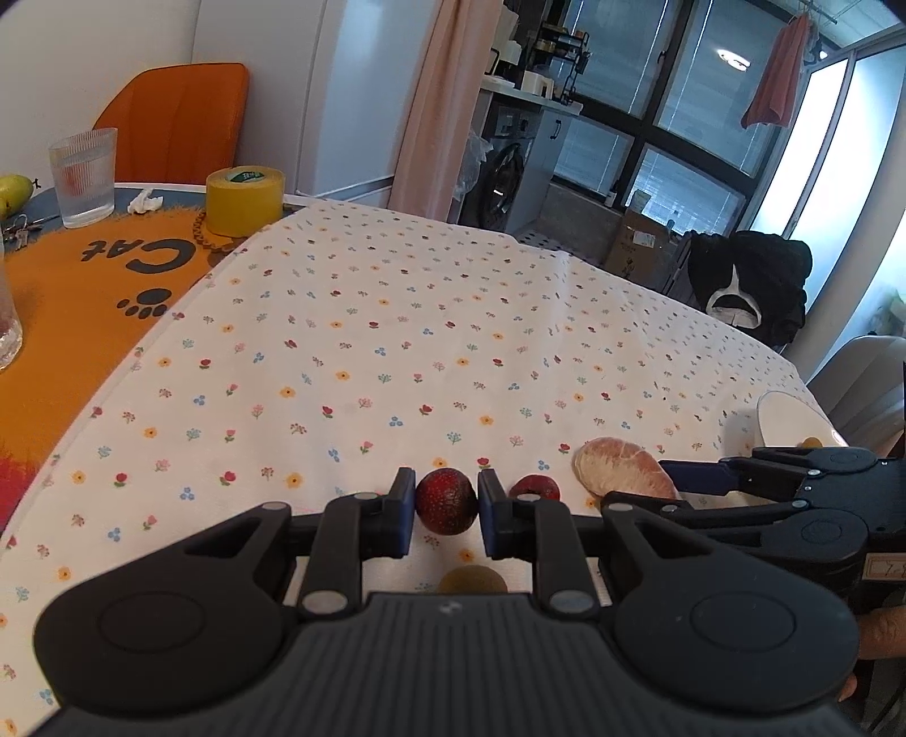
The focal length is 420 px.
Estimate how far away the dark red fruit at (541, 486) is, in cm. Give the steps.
Actual size: about 2.2 cm
Edge pixels: (513, 485), (558, 487)
Apparent size = sqrt((558 - 513)^2 + (487 - 485)^2) = 45 px
Distance from the camera = focal length * actual size / apparent size = 420 * 2.2 / 45 = 20.5 cm
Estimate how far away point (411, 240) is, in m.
0.41
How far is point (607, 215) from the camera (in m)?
2.41
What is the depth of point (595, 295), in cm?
41.5
